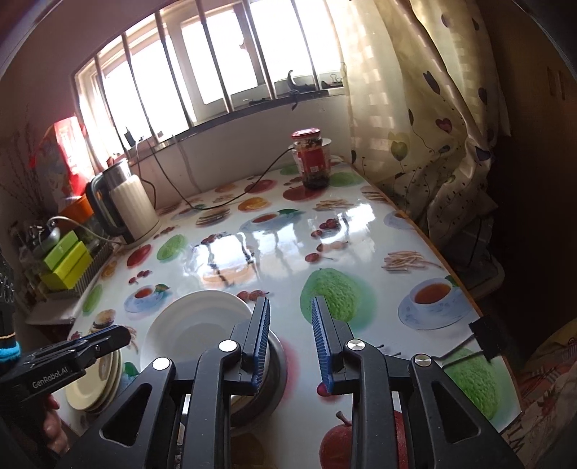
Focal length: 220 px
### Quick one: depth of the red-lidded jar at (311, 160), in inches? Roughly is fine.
18 in, roughly.

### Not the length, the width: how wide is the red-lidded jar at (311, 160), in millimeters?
Looks like 67 mm.

